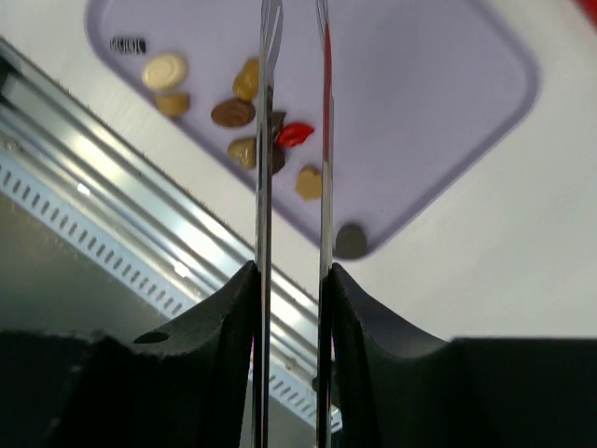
the lilac tray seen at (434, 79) left-right relation to gripper	Right
the lilac tray z distance from camera	278 mm
